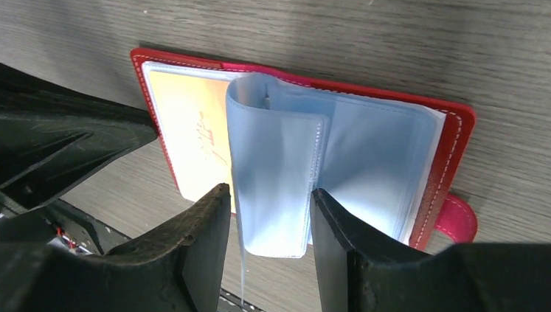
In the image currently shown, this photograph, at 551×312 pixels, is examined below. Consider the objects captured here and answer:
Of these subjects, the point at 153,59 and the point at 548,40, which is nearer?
the point at 548,40

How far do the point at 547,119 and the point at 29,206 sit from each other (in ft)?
0.76

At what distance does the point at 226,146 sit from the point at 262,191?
31 millimetres

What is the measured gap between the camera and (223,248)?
12.7 cm

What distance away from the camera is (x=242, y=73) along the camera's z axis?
138 mm

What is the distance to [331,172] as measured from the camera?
141 millimetres

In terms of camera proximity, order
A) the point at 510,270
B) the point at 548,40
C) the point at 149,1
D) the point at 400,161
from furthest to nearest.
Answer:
the point at 149,1, the point at 400,161, the point at 548,40, the point at 510,270

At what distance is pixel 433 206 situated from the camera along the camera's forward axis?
0.13 metres

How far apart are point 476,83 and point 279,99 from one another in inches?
2.75

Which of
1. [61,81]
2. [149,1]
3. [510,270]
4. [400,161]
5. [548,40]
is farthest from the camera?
[61,81]

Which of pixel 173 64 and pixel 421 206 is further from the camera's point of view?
pixel 173 64

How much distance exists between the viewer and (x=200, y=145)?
175 millimetres

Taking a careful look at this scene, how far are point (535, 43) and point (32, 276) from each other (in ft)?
0.40

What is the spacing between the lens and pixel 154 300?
5.7 centimetres

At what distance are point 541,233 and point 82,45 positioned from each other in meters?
0.25

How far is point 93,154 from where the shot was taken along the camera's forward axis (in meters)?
0.18

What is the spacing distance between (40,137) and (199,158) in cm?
7.9

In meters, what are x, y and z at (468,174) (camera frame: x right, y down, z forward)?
(0.074, 0.007, 0.121)

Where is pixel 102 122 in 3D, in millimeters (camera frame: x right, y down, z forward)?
(-92, -18, 169)

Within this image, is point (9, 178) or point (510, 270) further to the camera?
point (9, 178)

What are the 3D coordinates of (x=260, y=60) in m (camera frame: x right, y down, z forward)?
(-0.006, -0.041, 0.137)

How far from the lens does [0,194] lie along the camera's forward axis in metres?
0.15

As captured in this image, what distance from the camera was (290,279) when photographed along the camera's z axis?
0.23 meters
